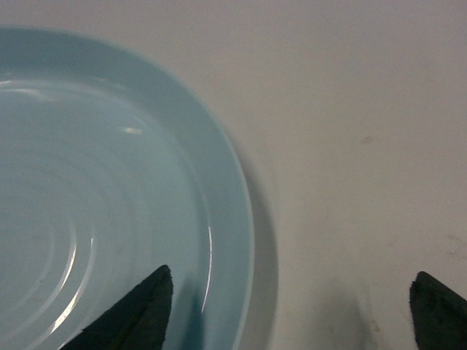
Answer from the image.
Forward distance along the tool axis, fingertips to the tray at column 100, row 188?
3.7 centimeters.
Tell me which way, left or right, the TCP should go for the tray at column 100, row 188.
Left.
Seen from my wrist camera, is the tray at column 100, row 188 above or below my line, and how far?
Up 1.1 centimeters.
